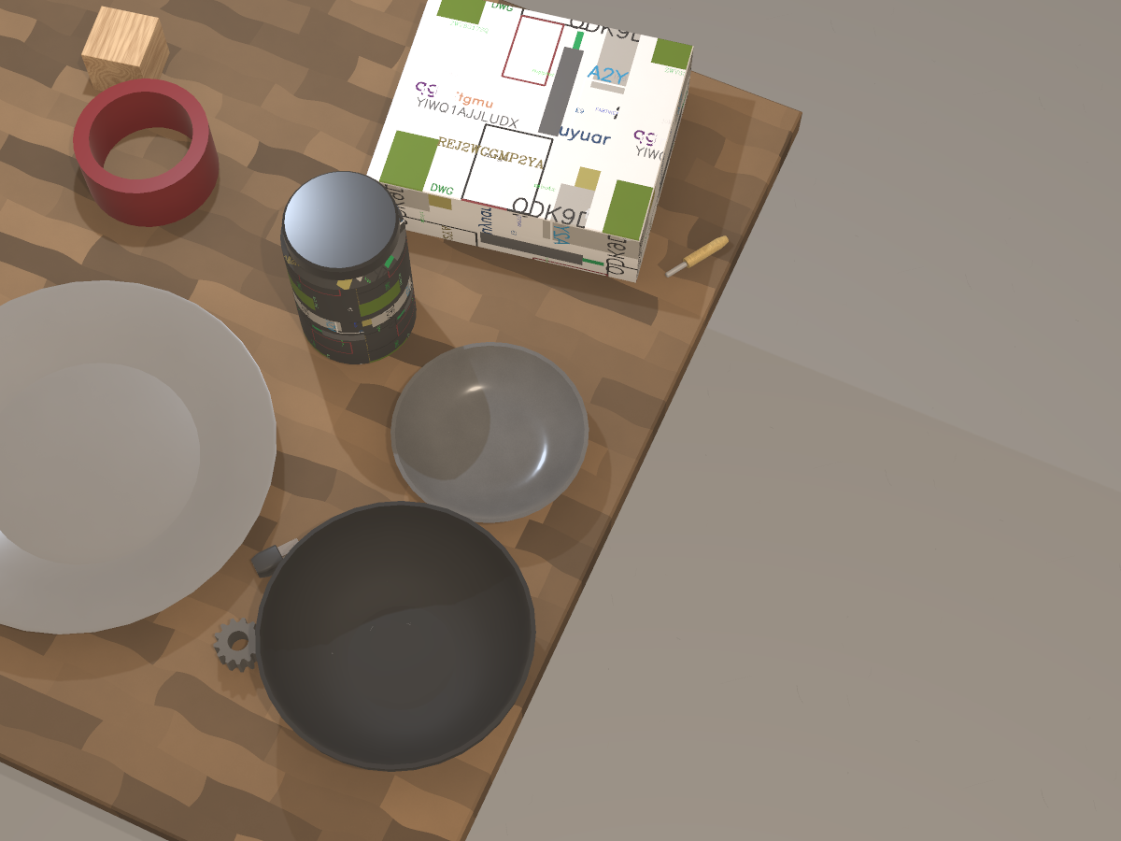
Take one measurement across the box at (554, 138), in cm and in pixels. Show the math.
True size ~ 20.6 cm
Opposite edges: (393, 101), (668, 165)
Size in the image = sqrt((668 - 393)**2 + (165 - 101)**2) = 282 px
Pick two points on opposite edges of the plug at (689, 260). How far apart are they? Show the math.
True size ~ 5.4 cm
Opposite edges: (666, 275), (727, 238)
Size in the image = sqrt((727 - 666)**2 + (275 - 238)**2) = 71 px
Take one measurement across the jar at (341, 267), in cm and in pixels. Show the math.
True size ~ 8.1 cm
Opposite edges: (289, 275), (409, 259)
Size in the image = sqrt((409 - 289)**2 + (275 - 259)**2) = 121 px
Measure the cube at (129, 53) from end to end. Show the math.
True size ~ 6.3 cm
Opposite edges: (85, 45), (165, 61)
Size in the image = sqrt((165 - 85)**2 + (61 - 45)**2) = 82 px
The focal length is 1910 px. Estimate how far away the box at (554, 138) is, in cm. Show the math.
Distance from the camera = focal length * true size / size in the image = 1910 * 20.6 / 282 = 139.5 cm
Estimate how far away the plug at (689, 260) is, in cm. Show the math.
Distance from the camera = focal length * true size / size in the image = 1910 * 5.4 / 71 = 145.3 cm
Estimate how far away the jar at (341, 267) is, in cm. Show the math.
Distance from the camera = focal length * true size / size in the image = 1910 * 8.1 / 121 = 127.9 cm
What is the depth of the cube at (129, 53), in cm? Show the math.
Distance from the camera = focal length * true size / size in the image = 1910 * 6.3 / 82 = 146.7 cm
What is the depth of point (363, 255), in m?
1.252
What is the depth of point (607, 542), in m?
2.193
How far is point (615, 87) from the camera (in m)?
1.397
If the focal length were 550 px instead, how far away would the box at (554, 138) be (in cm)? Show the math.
Distance from the camera = focal length * true size / size in the image = 550 * 20.6 / 282 = 40.2 cm
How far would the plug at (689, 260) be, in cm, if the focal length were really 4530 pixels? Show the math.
Distance from the camera = focal length * true size / size in the image = 4530 * 5.4 / 71 = 344.5 cm
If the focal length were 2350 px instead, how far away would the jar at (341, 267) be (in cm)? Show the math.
Distance from the camera = focal length * true size / size in the image = 2350 * 8.1 / 121 = 157.3 cm
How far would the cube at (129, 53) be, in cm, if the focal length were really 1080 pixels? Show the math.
Distance from the camera = focal length * true size / size in the image = 1080 * 6.3 / 82 = 83.0 cm
